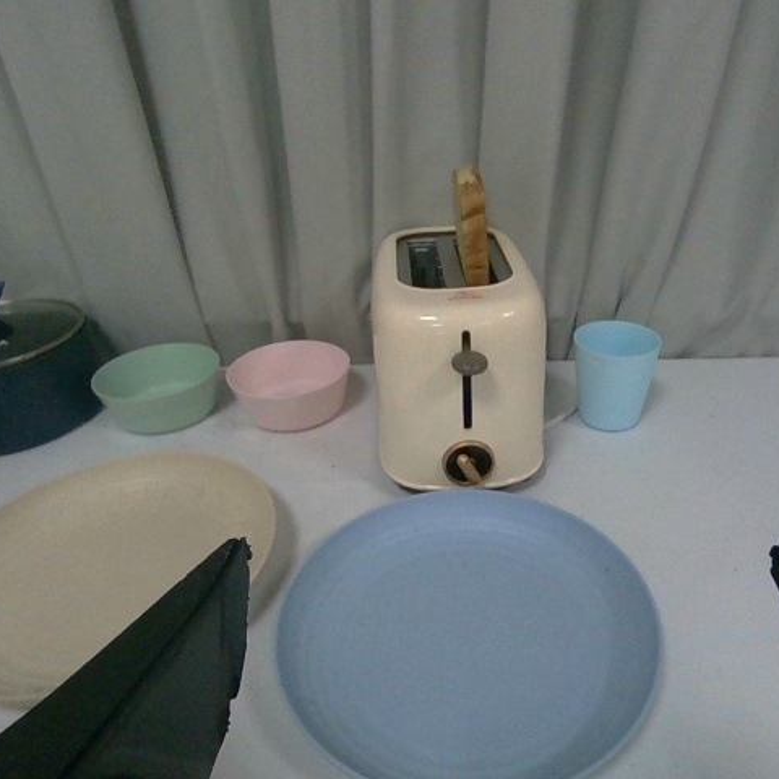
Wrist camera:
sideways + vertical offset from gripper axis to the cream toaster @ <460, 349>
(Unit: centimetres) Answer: right: 0.9 cm and down: 12.6 cm
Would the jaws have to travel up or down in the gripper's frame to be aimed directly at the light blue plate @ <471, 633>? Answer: down
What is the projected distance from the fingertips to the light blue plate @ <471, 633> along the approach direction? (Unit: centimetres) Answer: around 19.7 cm
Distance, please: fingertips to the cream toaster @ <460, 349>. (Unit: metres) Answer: around 0.352 m
